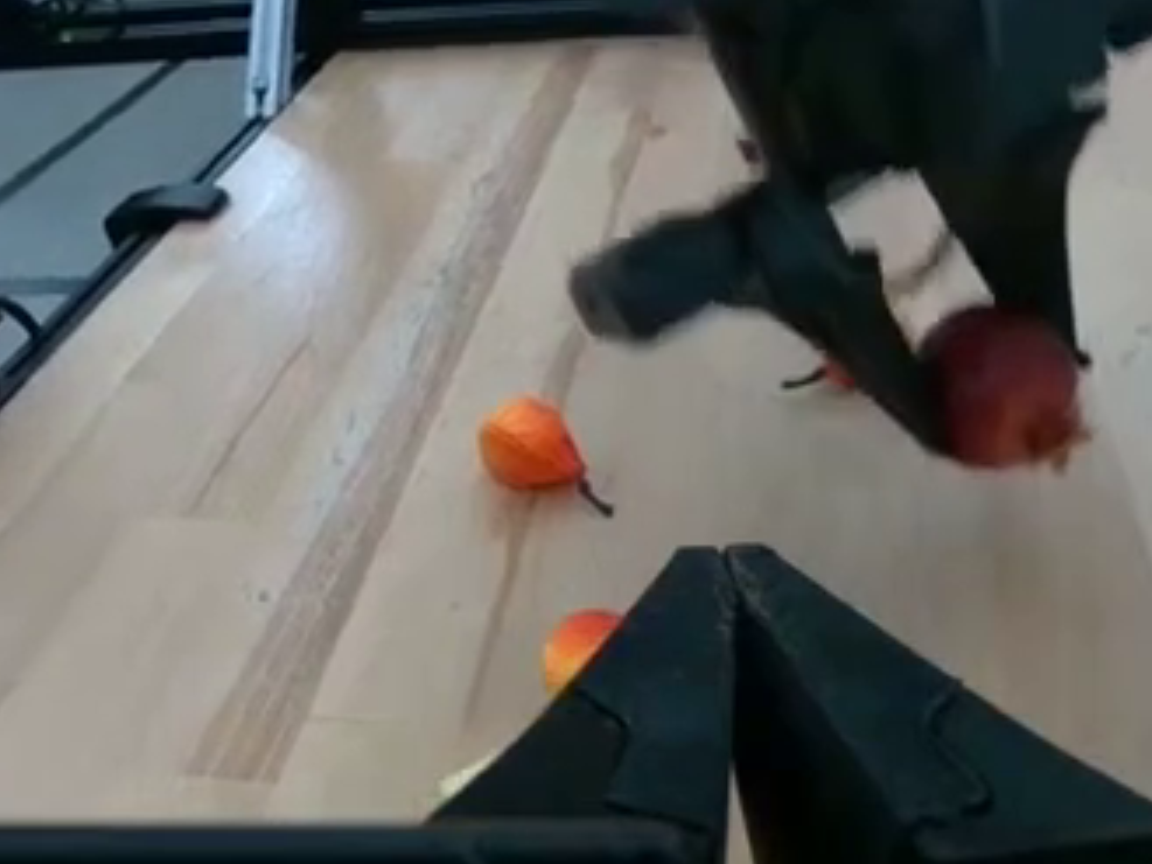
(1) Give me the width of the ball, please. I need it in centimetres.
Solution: 4.1
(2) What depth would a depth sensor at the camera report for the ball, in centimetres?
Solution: 31.3
